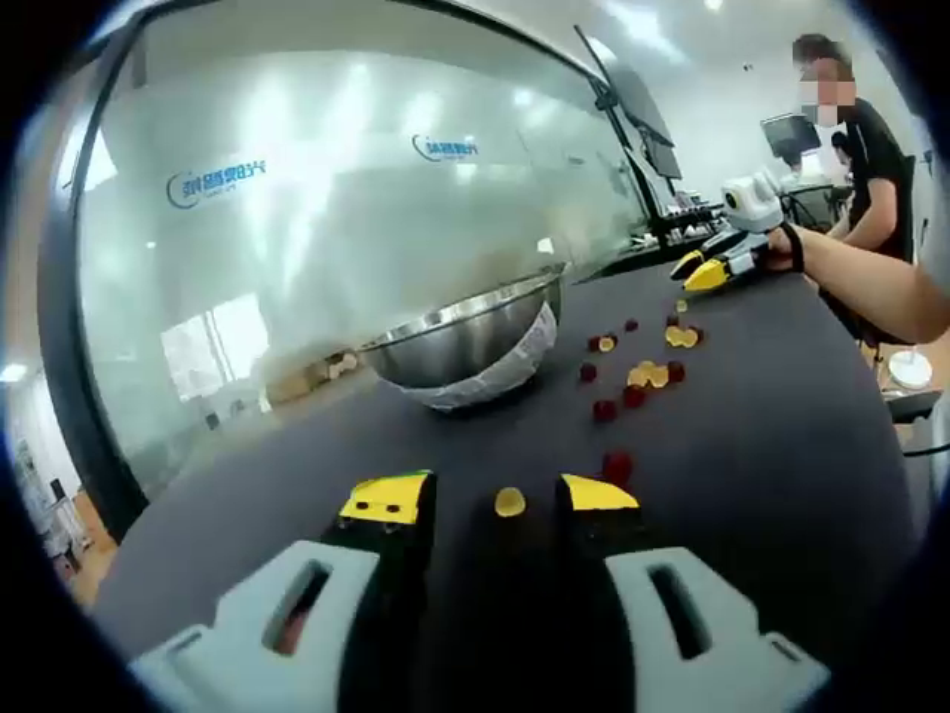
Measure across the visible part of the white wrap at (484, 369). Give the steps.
Physical size ~ 12.8 cm
Edges: (422, 403), (555, 331)
Size in pixels = sqrt((555 - 422)**2 + (403 - 331)**2) = 151 px
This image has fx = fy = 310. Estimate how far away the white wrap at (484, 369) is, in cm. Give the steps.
Depth = focal length * physical size / size in pixels = 310 * 12.8 / 151 = 26.3 cm
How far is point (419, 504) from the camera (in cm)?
8.6
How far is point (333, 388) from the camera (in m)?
0.58
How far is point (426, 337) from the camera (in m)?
0.22
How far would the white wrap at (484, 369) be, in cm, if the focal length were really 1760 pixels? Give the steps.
Depth = focal length * physical size / size in pixels = 1760 * 12.8 / 151 = 149.2 cm
